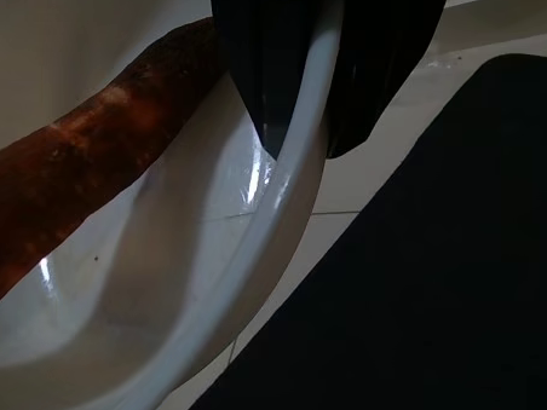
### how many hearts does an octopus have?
three

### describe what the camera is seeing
Black gripper fingers straddle the curved rim of a glossy white basin, with a long reddish-brown object on the left and a large dark area on the right.

### depth from camera for pixel column 318, row 57
around 6.8 cm

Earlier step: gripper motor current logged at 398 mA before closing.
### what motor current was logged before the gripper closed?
The logged motor current was 398 mA.

### Are the camera and pixel column 59, row 279 less than 25 cm apart? Yes or no?
yes

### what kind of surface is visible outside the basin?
pale tiles

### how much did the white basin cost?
can't tell from the photo

### What is the depth value of pixel column 539, row 29?
around 88.8 cm

### Camera distance of the white bowl at column 63, row 313?
around 14.4 cm

